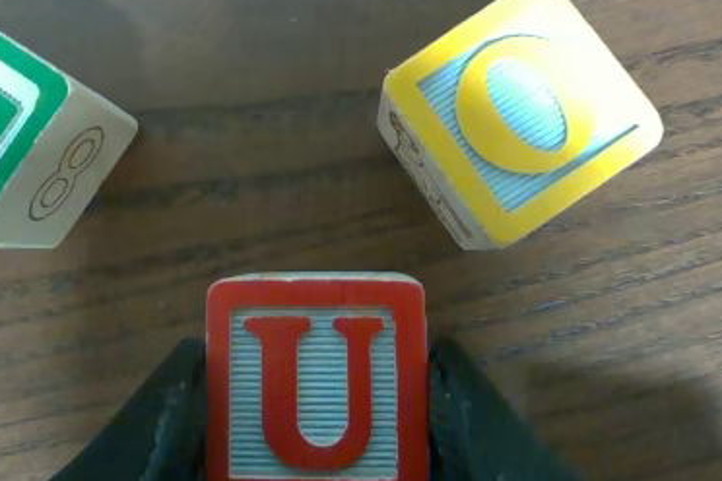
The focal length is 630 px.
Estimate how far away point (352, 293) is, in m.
0.085
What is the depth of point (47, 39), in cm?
12.8
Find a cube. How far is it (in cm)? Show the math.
Location: (315, 334)
Edge pixels: (208, 387), (427, 387)
Apparent span = 427 − 208 = 219 px
Physical span ≈ 2.9 cm
Depth = focal length × physical span / apparent span = 630 × 2.9 / 219 = 8.3 cm
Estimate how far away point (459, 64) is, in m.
0.090
